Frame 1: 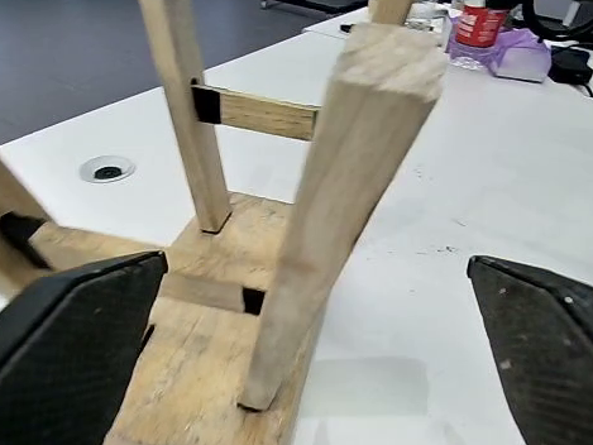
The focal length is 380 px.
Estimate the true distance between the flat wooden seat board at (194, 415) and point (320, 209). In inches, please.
Straight line: 7.1 inches.

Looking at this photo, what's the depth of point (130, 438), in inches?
8.4 inches or so.

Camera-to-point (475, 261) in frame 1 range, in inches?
It's about 3.6 inches away.

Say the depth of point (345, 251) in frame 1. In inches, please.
I'd say 4.3 inches.

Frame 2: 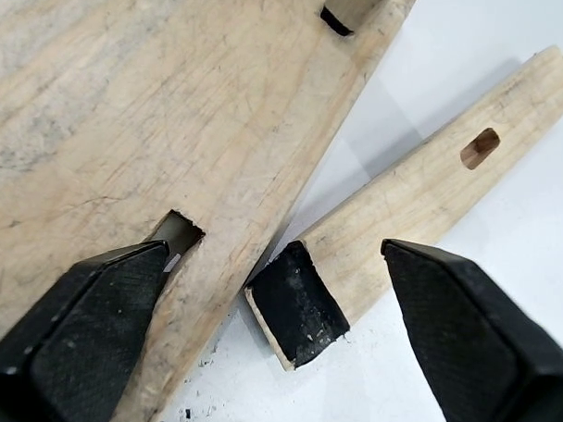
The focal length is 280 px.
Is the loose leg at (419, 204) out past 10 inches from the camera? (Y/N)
N

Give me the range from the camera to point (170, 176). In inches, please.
4.0 inches from the camera.

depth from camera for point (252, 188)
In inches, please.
Around 4.2 inches.

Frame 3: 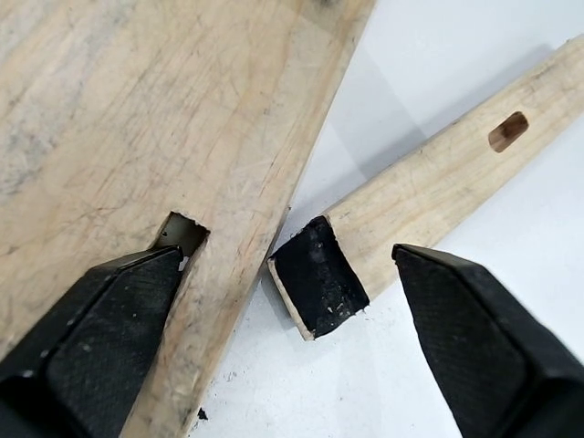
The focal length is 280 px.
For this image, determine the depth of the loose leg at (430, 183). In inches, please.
4.6 inches.

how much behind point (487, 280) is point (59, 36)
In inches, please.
Something like 1.1 inches.

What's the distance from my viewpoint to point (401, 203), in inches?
Close to 4.5 inches.

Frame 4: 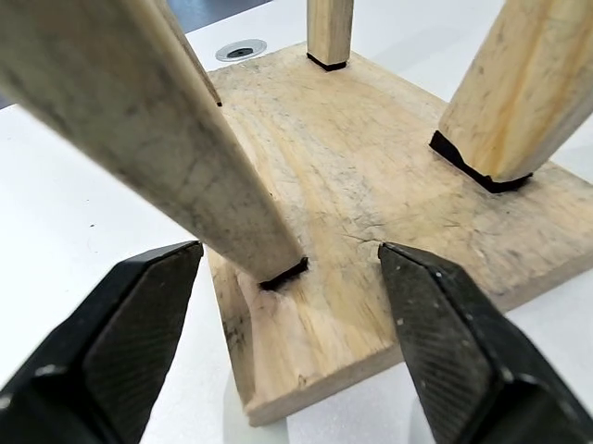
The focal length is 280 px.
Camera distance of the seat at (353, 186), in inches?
It's roughly 4.9 inches from the lens.

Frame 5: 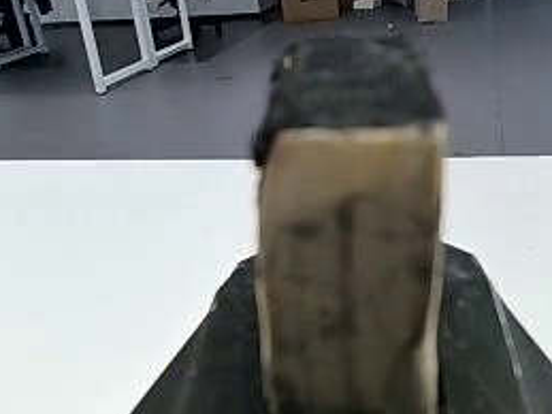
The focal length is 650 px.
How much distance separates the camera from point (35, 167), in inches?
Roughly 15.6 inches.

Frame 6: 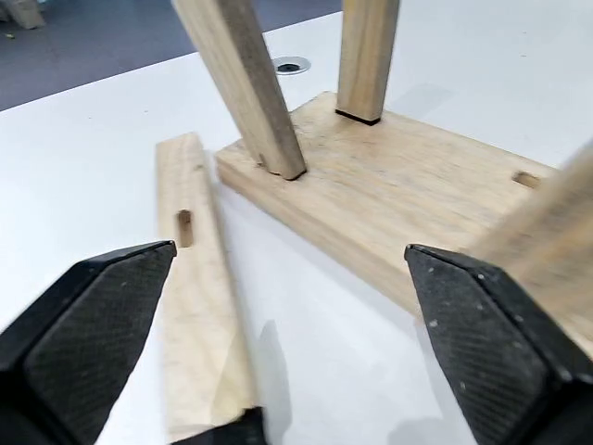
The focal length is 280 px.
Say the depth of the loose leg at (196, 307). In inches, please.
I'd say 5.3 inches.

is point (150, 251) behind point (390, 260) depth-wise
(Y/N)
N

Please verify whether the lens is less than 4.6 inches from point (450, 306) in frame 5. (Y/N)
Y

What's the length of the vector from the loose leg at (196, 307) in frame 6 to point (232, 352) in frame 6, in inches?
Close to 1.2 inches.

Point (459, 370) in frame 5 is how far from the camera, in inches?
Estimated at 2.5 inches.

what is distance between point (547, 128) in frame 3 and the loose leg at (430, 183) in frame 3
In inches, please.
The distance is about 2.9 inches.

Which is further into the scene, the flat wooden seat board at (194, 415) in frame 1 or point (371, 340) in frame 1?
That would be point (371, 340) in frame 1.

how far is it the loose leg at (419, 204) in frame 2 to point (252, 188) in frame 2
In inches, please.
roughly 2.8 inches

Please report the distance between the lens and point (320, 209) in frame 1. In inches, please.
Around 3.9 inches.

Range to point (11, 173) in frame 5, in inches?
It's 15.6 inches away.

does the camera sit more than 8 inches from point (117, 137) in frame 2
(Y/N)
N

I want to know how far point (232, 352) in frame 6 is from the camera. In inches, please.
That's 4.7 inches.

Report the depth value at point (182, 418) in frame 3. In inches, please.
Estimated at 3.4 inches.

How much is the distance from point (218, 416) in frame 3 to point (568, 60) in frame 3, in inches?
roughly 9.6 inches

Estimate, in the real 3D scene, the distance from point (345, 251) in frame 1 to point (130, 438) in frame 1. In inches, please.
Close to 7.3 inches.

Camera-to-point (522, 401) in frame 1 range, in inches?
About 2.7 inches from the camera.

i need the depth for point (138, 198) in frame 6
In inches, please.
It's about 8.7 inches away.

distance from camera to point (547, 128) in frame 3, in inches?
The depth is 5.3 inches.

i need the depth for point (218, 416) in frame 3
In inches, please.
About 3.9 inches from the camera.

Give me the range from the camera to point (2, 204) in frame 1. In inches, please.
Close to 6.8 inches.

